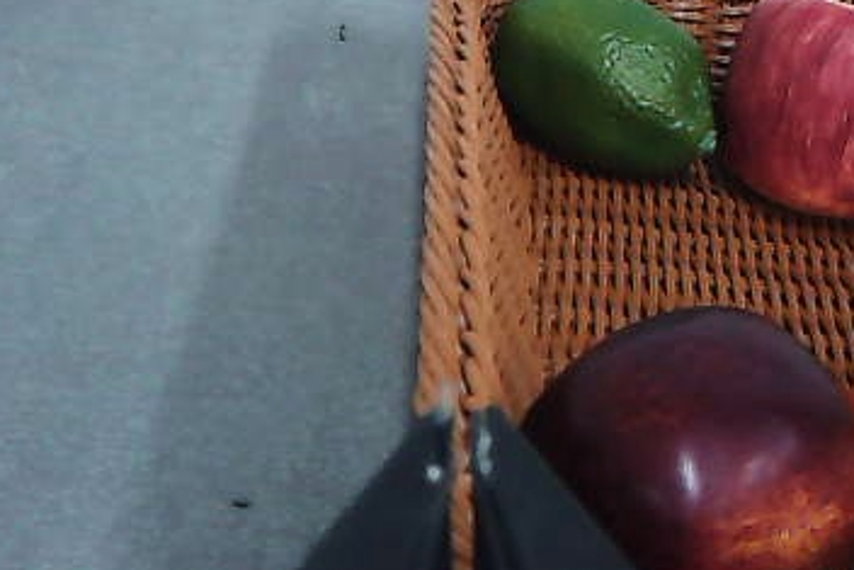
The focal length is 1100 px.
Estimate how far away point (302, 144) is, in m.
0.39
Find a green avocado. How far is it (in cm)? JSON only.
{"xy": [600, 76], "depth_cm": 35.0}
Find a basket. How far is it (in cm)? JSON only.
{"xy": [547, 253], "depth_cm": 33.5}
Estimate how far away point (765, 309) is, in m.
0.33
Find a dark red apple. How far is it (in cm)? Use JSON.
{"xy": [702, 435], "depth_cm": 19.9}
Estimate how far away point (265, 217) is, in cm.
35.1
